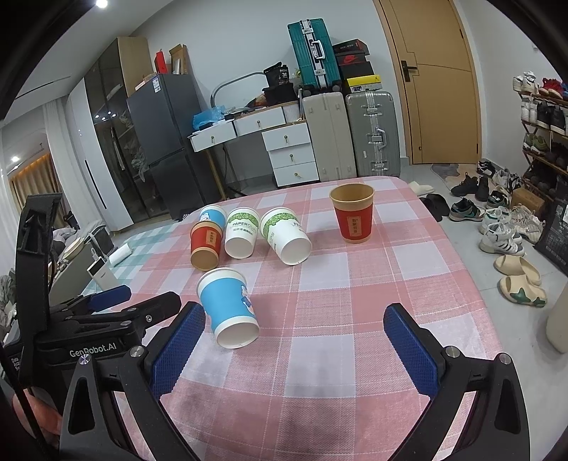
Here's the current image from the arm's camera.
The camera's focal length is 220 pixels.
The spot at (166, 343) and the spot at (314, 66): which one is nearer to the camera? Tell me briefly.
the spot at (166, 343)
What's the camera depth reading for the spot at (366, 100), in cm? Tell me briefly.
It's roughly 122 centimeters from the lens.
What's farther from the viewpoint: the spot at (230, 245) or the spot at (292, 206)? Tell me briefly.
the spot at (292, 206)
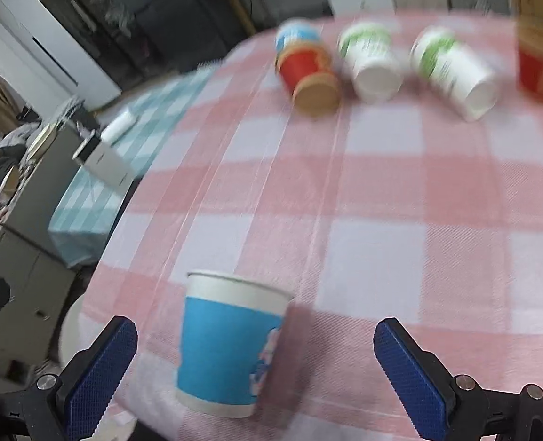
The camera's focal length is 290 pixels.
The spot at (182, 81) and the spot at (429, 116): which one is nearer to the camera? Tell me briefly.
the spot at (429, 116)
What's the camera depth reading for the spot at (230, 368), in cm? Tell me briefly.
It's roughly 15 centimeters from the lens.
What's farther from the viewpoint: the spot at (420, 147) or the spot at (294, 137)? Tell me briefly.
the spot at (294, 137)
